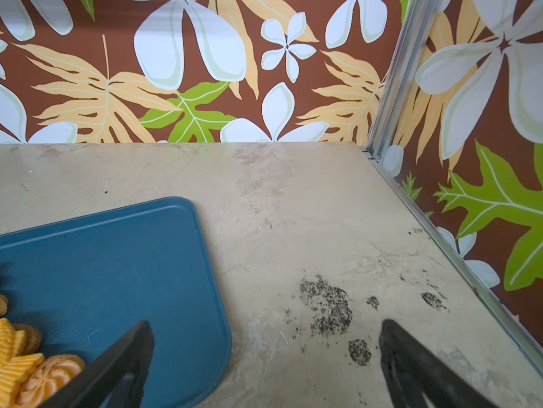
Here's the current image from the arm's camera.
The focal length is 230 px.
The estimated distance from the point at (481,324) to the tray at (117,247) is 370 mm.
The z-distance from the camera to the tray at (117,247) is 250 mm.
The point at (219,358) lies at roughly 175 mm from the camera.
From the lens, the point at (78,97) is about 404 mm away.
From the viewpoint of this photo, the point at (208,178) is 365 mm away.
The image puts the point at (75,260) at a depth of 234 mm.
The camera sees the point at (70,114) at a depth of 420 mm.
The point at (481,324) has a depth from the camera of 215 mm.
